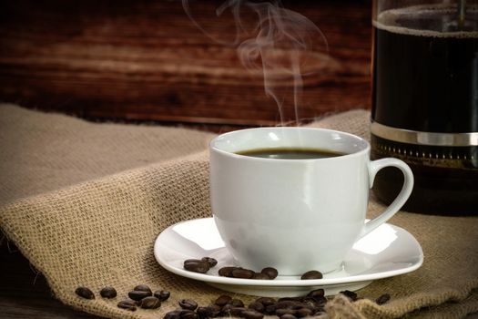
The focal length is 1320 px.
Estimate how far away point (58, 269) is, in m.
0.703
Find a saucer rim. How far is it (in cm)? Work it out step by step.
Position in the image: (287, 281)
Edge pixels: (156, 259), (420, 266)
Size in pixels = √((420 − 156)² + (266 − 259)²) = 264 px
Actual size ≈ 13.3 cm
Distance = focal length × actual size ÷ size in pixels = 1320 × 13.3 ÷ 264 = 66.5 cm
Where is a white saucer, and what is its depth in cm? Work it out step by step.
Position in the image: (352, 274)
Edge pixels: (156, 256), (420, 263)
Size in pixels = √((420 − 156)² + (263 − 256)²) = 264 px
Actual size ≈ 14.4 cm
Distance = focal length × actual size ÷ size in pixels = 1320 × 14.4 ÷ 264 = 72.0 cm
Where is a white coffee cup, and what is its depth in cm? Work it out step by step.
Position in the image: (295, 197)
Edge pixels: (211, 200), (408, 195)
Size in pixels = √((408 − 211)² + (200 − 195)²) = 197 px
Actual size ≈ 10.3 cm
Distance = focal length × actual size ÷ size in pixels = 1320 × 10.3 ÷ 197 = 69.0 cm
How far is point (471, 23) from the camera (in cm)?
81.5
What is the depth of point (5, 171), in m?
0.897
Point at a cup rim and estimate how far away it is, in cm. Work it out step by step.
Position in the image: (249, 158)
Edge pixels: (209, 143), (370, 145)
Size in pixels = √((370 − 209)² + (145 − 143)²) = 161 px
Actual size ≈ 8.6 cm
Distance = focal length × actual size ÷ size in pixels = 1320 × 8.6 ÷ 161 = 70.5 cm
